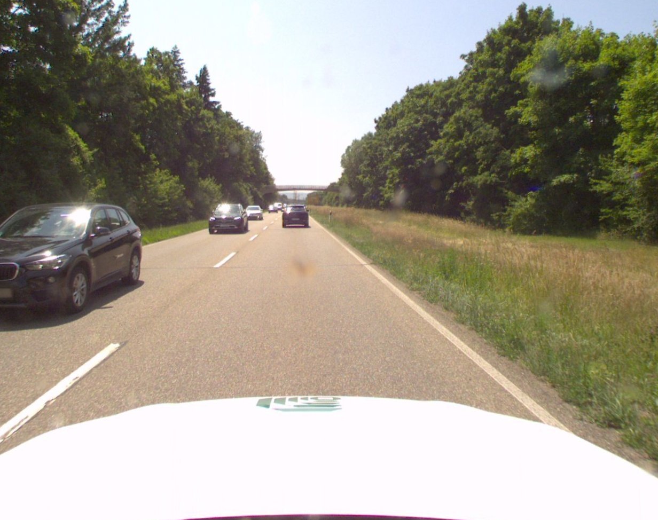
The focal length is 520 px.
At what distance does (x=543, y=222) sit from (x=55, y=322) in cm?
3175

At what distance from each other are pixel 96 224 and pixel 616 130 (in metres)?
28.7

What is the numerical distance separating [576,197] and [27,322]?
106 feet

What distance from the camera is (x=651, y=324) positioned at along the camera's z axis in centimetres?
584

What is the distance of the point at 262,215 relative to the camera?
5372 centimetres

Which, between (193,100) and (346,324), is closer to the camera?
(346,324)

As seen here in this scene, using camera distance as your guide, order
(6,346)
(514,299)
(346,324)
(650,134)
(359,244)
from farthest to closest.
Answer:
(650,134) → (359,244) → (514,299) → (346,324) → (6,346)

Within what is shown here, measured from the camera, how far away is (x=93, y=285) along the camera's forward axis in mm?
7882

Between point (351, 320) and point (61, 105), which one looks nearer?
point (351, 320)

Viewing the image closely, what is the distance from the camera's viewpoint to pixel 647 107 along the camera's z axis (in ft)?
81.2

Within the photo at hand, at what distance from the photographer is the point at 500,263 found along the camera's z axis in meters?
10.5

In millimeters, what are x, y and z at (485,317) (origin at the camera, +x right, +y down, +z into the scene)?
(1933, 687, 6820)

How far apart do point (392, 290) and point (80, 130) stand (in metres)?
27.4

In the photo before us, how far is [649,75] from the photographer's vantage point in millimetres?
22917

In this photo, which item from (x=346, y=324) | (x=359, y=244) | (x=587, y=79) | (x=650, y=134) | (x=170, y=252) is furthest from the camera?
(x=587, y=79)

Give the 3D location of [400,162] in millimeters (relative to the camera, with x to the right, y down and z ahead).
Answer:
(7064, -9902, 52403)

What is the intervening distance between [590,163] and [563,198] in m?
4.42

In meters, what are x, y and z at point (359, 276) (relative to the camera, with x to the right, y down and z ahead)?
(0.59, 0.31, 10.98)

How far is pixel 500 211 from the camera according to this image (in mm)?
38475

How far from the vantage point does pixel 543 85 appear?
32.2 metres

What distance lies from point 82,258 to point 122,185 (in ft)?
79.3

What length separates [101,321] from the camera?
6855mm

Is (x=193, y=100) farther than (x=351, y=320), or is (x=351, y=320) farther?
(x=193, y=100)
